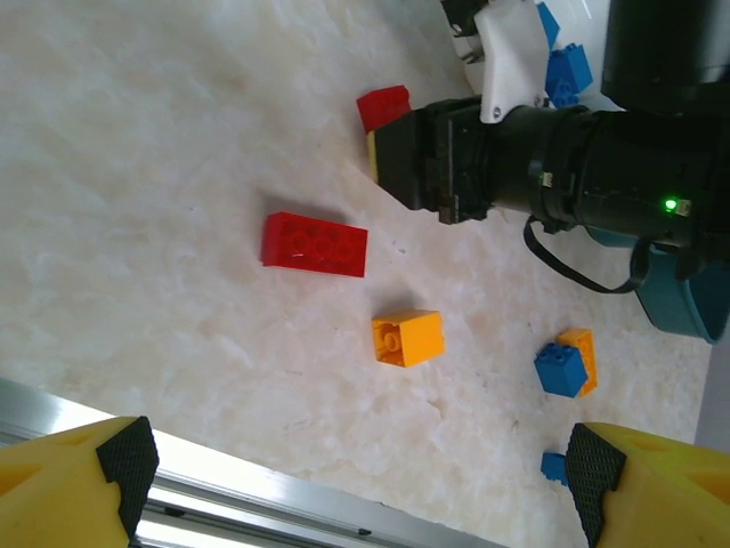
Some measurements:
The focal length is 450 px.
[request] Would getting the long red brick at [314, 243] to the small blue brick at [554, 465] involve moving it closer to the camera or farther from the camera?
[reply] Farther.
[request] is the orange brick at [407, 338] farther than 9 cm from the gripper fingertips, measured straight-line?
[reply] Yes.
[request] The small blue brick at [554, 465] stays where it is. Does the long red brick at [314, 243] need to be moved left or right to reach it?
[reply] Right.
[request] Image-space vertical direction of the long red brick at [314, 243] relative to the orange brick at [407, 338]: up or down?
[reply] Up.
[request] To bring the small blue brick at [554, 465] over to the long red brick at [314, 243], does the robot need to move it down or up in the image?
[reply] Up.
